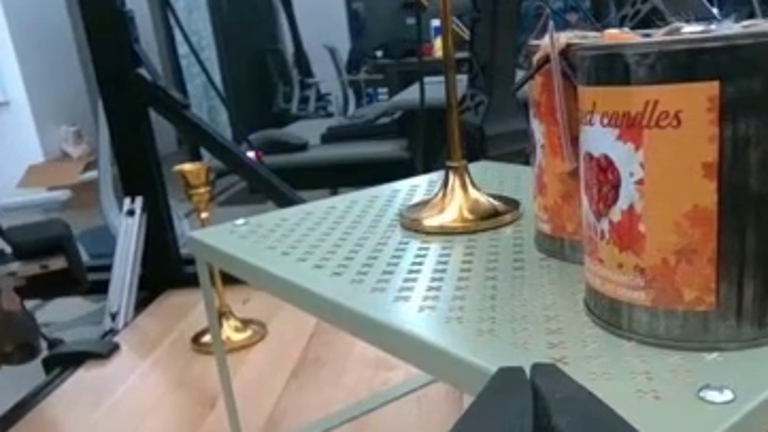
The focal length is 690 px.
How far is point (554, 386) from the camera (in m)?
0.10
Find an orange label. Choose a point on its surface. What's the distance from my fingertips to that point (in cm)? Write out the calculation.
Where the fingertips would meet: pixel (534, 394), depth ≈ 10.9 cm
Orange label: pixel (649, 124), depth ≈ 17.1 cm
Ahead = object depth - fingertip depth = 17.1 - 10.9 = 6.2 cm
Right of the fingertips ≈ 3.5 cm
Down from the fingertips ≈ -5.6 cm
Distance = sqrt(ahead^2 + right^2 + down^2) = sqrt(6.2^2 + 3.5^2 + (-5.6)^2) = 9.1 cm
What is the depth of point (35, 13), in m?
3.29
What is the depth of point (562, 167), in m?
0.28
